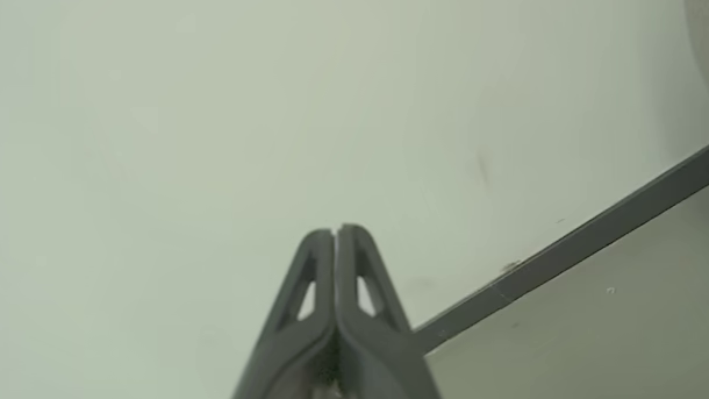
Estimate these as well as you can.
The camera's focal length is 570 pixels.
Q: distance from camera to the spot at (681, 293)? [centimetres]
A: 58.3 centimetres
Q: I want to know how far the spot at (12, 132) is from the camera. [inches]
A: 23.4 inches
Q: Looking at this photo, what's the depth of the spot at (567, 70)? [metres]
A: 0.554 metres
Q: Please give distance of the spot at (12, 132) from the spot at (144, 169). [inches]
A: 5.7 inches
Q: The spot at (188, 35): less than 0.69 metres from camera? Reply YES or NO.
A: YES
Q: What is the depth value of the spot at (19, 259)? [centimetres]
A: 72.1 centimetres
